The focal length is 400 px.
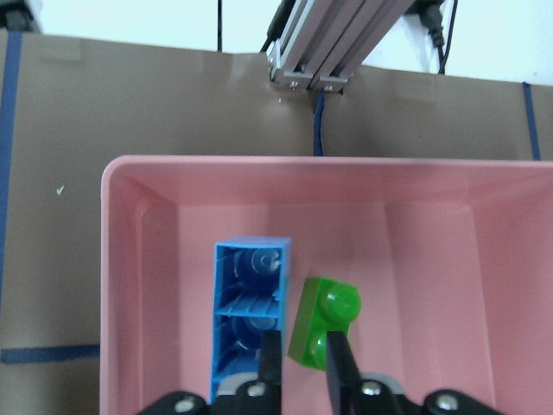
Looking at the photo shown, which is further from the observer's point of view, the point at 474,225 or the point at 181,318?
the point at 474,225

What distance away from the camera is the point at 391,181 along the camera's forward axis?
28.8 centimetres

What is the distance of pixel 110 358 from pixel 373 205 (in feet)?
0.782

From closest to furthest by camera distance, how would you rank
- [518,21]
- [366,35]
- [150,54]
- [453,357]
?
[366,35], [150,54], [453,357], [518,21]

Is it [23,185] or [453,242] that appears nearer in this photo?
[23,185]

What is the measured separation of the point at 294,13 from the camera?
0.289 metres

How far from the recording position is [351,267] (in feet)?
1.136

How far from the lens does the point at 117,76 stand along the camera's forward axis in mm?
319

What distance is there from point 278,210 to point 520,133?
0.851ft

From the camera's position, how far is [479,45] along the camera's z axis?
0.408 m

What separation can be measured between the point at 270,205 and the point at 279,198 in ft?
0.063

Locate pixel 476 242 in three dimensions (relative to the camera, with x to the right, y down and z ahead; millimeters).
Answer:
(180, 34, 377)

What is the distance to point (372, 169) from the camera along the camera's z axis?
25.3 cm

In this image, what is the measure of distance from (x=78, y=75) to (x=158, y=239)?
0.142 metres

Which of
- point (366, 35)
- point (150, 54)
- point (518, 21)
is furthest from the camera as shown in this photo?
point (518, 21)

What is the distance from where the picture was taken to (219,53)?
13.31 inches

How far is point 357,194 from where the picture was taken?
321 mm

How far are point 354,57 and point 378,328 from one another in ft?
0.738

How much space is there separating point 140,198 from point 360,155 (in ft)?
0.628

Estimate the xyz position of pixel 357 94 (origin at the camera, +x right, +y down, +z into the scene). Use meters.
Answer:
(0.067, -0.101, 0.365)

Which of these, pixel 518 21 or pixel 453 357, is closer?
pixel 453 357

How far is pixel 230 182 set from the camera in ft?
0.854

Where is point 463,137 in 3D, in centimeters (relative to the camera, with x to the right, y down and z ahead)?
(17.2, -6.6, 38.5)
